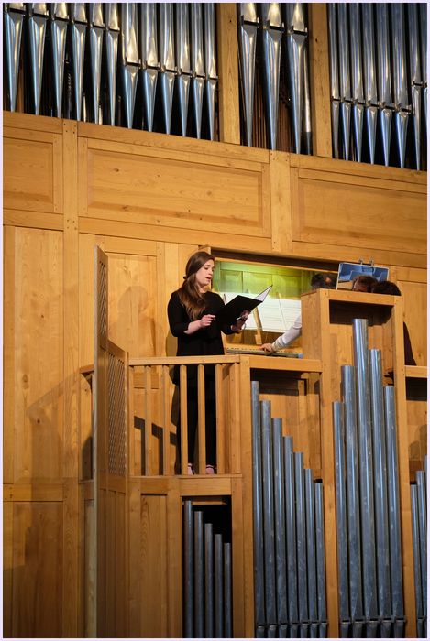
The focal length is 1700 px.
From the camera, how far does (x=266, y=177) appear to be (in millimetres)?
12881

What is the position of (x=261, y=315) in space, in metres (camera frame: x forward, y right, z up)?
(12.51, 0.34, 0.04)

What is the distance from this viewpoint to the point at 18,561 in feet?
34.9

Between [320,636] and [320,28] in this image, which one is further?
[320,28]

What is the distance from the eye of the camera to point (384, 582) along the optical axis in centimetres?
1032

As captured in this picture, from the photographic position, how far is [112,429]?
9.71 m

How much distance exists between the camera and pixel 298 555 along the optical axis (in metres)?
10.0

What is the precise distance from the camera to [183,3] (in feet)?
41.8

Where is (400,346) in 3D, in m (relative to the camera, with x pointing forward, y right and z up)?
(11.01, 1.20, -0.17)

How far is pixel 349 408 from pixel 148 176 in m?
2.67

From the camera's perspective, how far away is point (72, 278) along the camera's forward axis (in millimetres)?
11548

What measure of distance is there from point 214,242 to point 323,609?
333cm

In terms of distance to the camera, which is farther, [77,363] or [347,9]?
[347,9]

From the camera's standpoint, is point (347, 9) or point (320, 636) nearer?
point (320, 636)

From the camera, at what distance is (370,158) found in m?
13.6

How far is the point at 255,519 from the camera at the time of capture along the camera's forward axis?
391 inches

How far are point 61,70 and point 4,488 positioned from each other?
3095 millimetres

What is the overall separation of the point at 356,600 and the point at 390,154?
195 inches

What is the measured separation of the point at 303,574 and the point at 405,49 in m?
5.62

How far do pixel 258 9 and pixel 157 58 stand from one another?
1.18 metres

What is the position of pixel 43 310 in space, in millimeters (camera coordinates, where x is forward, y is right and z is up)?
(11352, -1145, 64)
